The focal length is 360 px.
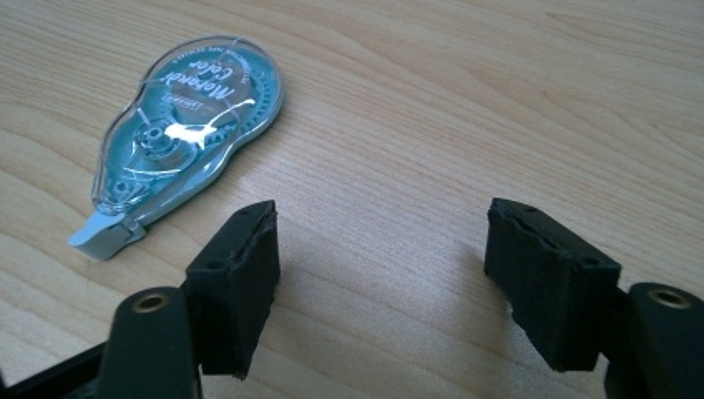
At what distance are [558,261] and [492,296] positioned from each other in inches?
1.70

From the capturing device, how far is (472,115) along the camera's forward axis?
14.1 cm

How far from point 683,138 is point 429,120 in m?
0.10

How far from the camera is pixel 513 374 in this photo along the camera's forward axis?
0.09m

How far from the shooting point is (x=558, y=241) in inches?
2.69

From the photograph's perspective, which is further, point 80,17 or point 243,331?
point 80,17

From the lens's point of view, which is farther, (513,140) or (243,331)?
(513,140)

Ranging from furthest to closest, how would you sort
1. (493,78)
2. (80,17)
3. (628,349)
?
(80,17) → (493,78) → (628,349)

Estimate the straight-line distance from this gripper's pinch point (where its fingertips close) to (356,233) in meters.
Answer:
0.009

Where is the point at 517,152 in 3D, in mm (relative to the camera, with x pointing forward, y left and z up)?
(132, -61, 17)

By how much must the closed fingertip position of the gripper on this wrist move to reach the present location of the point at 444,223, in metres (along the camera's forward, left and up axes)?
(0.004, -0.021, -0.001)

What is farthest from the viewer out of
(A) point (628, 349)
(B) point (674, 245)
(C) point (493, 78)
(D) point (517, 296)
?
(C) point (493, 78)

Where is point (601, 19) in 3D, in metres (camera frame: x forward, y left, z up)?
(0.172, -0.120, 0.086)

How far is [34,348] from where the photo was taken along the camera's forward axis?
9.7cm

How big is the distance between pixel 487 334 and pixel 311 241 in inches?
2.26

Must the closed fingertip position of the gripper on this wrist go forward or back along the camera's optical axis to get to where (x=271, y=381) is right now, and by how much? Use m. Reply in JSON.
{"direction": "back", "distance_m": 0.019}

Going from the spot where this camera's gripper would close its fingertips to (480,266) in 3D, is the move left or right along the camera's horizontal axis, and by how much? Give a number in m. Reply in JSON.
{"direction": "right", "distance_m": 0.030}

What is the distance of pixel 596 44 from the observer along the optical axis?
0.533 feet

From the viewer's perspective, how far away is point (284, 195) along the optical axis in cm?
12.2

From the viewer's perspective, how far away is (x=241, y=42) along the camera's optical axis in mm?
141

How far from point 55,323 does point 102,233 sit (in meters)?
0.03

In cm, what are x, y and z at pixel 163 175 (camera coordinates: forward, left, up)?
(11.4, 5.9, 0.7)

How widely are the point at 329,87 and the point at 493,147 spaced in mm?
69

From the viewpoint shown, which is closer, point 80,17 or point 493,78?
point 493,78

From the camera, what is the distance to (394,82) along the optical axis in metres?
0.15

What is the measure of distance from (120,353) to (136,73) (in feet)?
0.46

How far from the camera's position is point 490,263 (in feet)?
0.33
